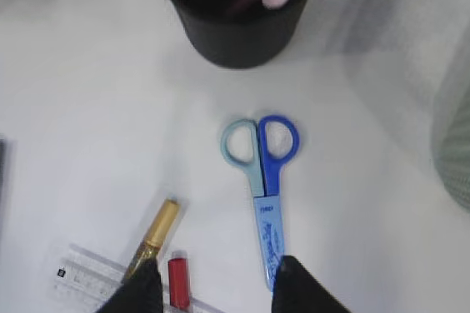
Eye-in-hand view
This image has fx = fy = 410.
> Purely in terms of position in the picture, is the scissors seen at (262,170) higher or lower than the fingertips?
In the picture, the scissors seen at (262,170) appears higher than the fingertips.
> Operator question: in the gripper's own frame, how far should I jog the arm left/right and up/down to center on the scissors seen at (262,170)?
Move 0.035 meters to the right and 0.034 meters down.
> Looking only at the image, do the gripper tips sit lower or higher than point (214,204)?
In the image, the gripper tips appear lower than point (214,204).
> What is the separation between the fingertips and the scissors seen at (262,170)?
Around 0.163 meters to the scissors seen at (262,170).
